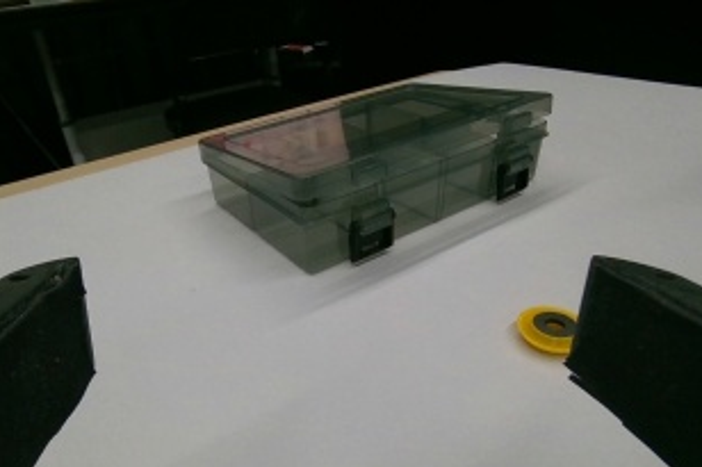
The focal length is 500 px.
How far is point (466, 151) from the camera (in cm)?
29.2
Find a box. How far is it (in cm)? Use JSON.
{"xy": [347, 174], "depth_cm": 25.0}
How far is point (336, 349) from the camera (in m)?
0.221
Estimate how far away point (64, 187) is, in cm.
41.5
